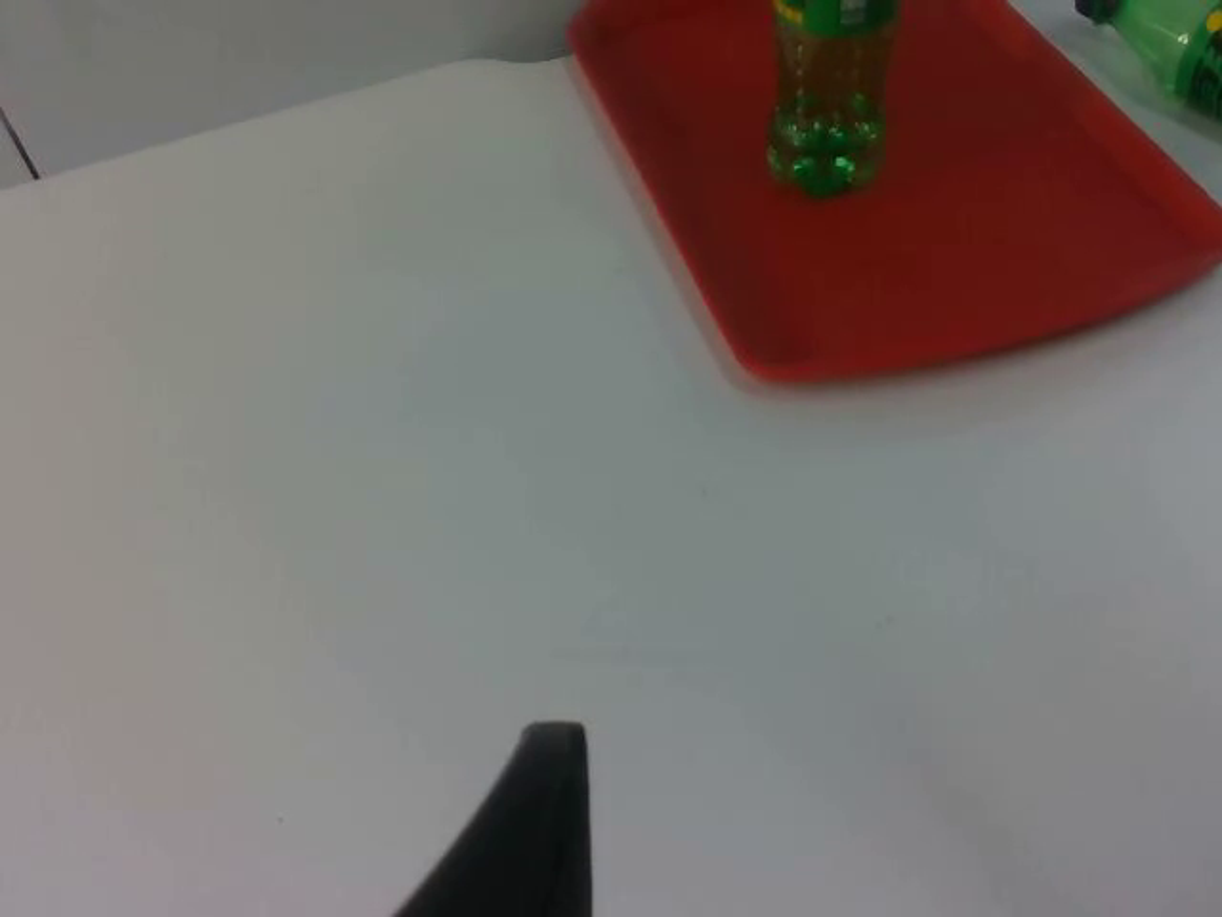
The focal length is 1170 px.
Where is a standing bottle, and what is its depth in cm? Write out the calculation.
Location: (829, 94)
Endpoints: (778, 95), (885, 100)
Apparent size = √((885 − 778)² + (100 − 95)²) = 107 px
Real size ≈ 5.5 cm
Depth = focal length × real size ÷ apparent size = 1170 × 5.5 ÷ 107 = 60.1 cm
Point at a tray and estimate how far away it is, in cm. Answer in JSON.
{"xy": [993, 249], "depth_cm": 58.9}
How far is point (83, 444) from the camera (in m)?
0.549
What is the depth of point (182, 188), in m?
0.673
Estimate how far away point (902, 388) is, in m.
0.538
